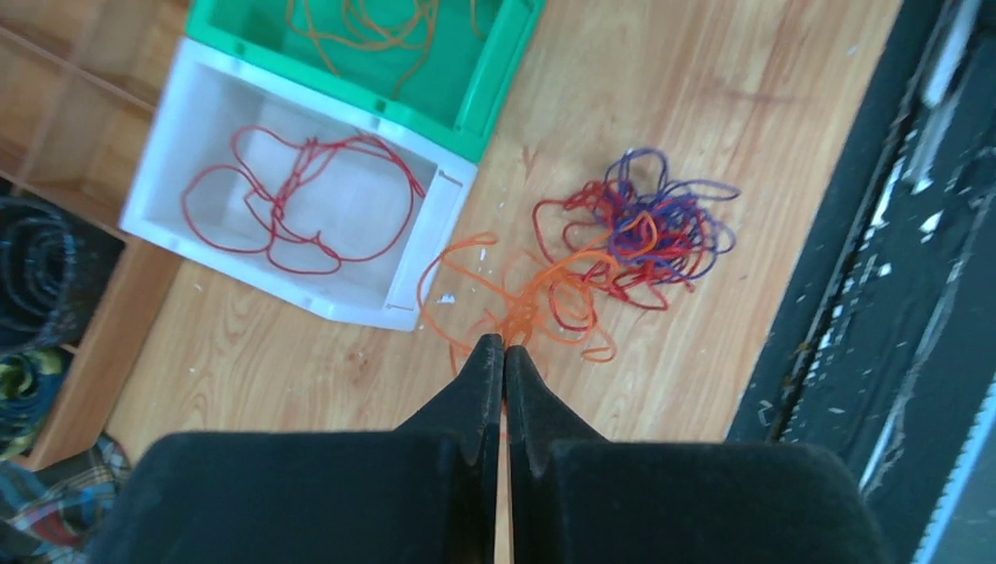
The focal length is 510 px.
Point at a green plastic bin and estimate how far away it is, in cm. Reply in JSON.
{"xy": [455, 69], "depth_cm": 35.8}
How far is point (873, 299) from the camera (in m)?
0.356
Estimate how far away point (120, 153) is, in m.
0.371
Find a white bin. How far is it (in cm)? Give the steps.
Location: (222, 96)
Endpoints: (150, 134), (438, 253)
Apparent size = sqrt((438 - 150)^2 + (253 - 134)^2) = 312 px
Physical size: about 18.3 cm
Depth = focal length * physical size / apparent size = 510 * 18.3 / 312 = 29.9 cm
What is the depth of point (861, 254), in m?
0.355
